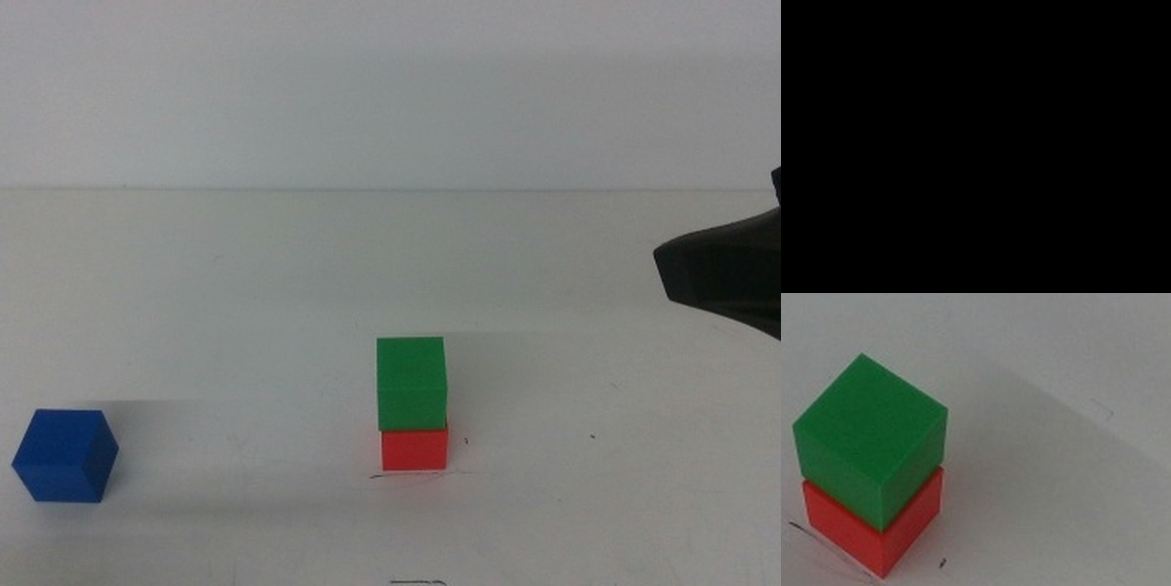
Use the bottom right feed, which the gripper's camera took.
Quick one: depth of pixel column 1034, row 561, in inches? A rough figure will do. 19
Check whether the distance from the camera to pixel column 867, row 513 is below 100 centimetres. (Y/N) Y.
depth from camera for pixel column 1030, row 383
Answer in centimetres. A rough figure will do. 54
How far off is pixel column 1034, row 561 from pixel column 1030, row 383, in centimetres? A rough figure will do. 11
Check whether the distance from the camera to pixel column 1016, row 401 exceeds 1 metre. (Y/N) N.
